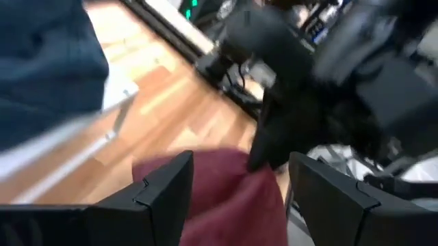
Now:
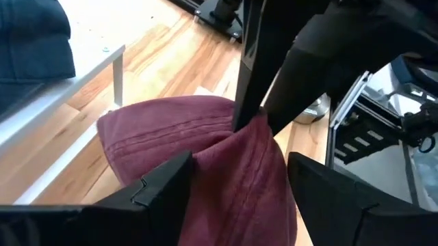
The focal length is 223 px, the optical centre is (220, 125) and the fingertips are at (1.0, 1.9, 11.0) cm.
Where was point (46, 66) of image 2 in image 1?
[83, 101]
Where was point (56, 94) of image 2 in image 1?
[79, 121]
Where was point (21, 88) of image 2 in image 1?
[56, 114]
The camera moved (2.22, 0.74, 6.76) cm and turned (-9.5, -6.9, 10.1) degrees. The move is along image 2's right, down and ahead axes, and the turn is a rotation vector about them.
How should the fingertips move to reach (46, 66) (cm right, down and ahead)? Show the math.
Match in image 1: (83, 101)
Lens distortion: small
With the camera's turn undone = (83, 101) rotated by (9.5, 6.9, -10.1) degrees = (110, 87)
Disparity in x = 110 - 46 = 64 px
Pixels from centre = 110 - 220 = -110 px
Depth = (focal length × move right - pixels from centre × move ahead) / disparity = (223 × 2.22 - (-110) × 6.76) / 64 = (495.06 - (-743.6)) / 64 = 1238.66 / 64 = 19.4 cm
Right of the camera ≈ -15.4 cm
Down from the camera ≈ -5.2 cm
From the fingertips = (right, down, depth) - fingertips = (-15.4, -5.2, 19.4) - (1.0, 1.9, 11.0) = (-16.4, -7.1, 8.4) cm
Is that point where the fingertips would close? no
